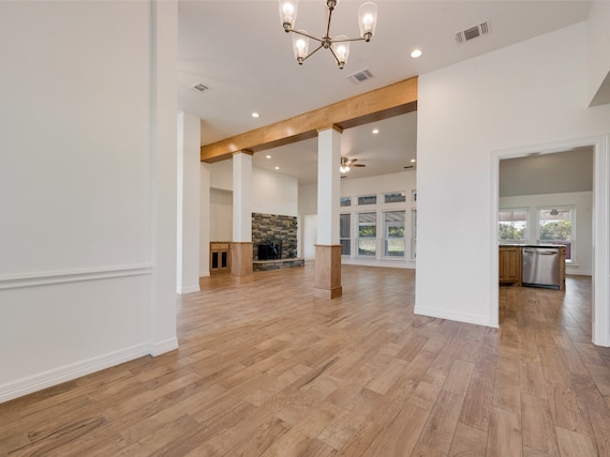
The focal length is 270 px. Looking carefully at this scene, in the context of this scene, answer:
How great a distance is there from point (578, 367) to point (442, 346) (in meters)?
1.02

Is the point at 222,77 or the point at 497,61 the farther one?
the point at 222,77

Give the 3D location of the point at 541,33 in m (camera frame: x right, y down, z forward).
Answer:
(2.55, -2.10, 2.74)

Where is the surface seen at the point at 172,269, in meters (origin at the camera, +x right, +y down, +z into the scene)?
(-1.22, 0.38, 2.57)

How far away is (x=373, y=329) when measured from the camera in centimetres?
303

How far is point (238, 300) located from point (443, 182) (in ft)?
11.5

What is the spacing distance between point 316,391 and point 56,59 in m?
2.95

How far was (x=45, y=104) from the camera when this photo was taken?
1943mm

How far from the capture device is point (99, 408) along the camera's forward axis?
1720mm

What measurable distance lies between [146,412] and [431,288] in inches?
127

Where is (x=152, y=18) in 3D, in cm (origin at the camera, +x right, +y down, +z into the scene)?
(-133, -185, 244)

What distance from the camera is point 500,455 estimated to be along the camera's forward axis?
1266 millimetres

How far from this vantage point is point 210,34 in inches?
120

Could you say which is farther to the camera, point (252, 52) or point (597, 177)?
point (252, 52)

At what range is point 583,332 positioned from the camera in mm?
2824

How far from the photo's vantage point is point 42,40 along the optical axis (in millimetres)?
1930

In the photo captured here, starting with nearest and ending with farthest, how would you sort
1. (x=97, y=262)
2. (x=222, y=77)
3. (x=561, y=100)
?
(x=97, y=262), (x=561, y=100), (x=222, y=77)

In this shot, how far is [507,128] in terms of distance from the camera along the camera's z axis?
2962 millimetres

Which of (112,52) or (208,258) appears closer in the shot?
(112,52)

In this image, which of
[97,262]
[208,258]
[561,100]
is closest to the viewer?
[97,262]

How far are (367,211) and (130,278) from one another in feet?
27.7

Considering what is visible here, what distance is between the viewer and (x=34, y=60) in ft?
6.24

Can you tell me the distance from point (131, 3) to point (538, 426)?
13.7ft
